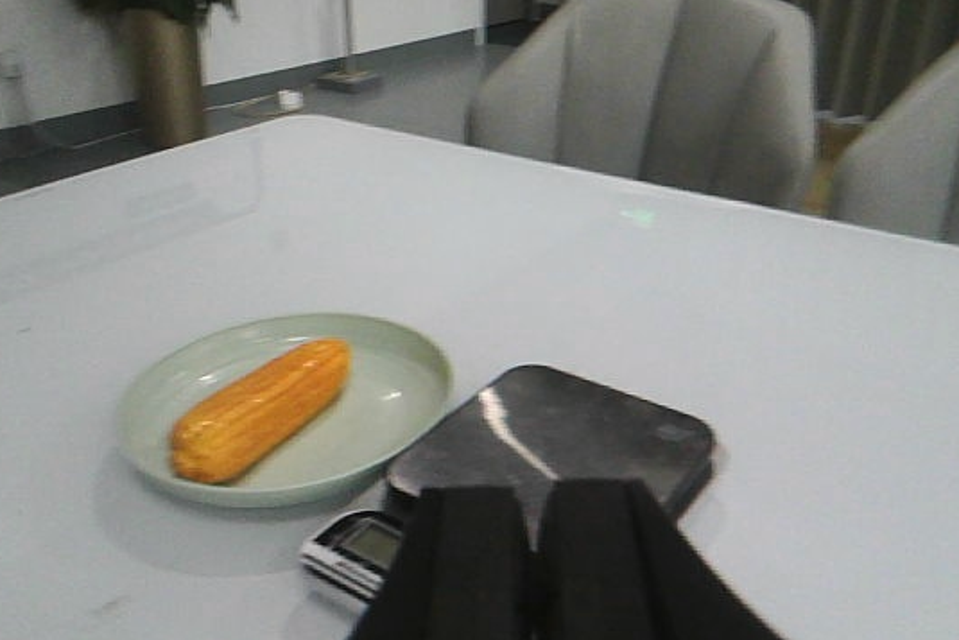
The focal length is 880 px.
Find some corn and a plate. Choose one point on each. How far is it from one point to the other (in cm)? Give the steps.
Corn: at (257, 411), depth ≈ 49.4 cm
Plate: at (393, 400), depth ≈ 56.4 cm
Difference across the image ≈ 6.6 cm
Depth difference = 56.4 - 49.4 = 7.0 cm
Total distance = sqrt(difference across the image^2 + depth difference^2) = sqrt(6.6^2 + 7.0^2) = 9.6 cm
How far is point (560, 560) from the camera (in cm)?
9.4
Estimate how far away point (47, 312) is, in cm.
68.9
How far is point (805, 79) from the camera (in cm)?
109.6
